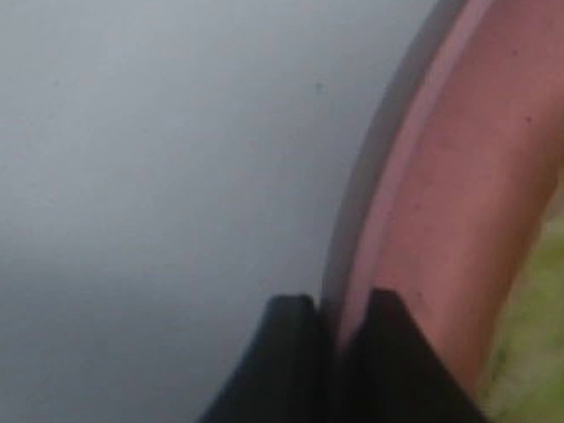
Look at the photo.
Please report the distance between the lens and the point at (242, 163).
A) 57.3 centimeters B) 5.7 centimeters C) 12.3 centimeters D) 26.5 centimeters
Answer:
D
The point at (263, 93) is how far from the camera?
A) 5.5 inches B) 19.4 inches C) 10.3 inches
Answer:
C
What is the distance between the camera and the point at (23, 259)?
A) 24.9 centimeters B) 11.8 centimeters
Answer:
A
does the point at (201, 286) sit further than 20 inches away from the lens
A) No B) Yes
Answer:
A
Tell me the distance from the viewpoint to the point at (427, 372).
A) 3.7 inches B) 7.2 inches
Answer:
A
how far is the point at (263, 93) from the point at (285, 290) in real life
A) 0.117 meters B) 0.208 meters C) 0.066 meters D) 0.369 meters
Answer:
C
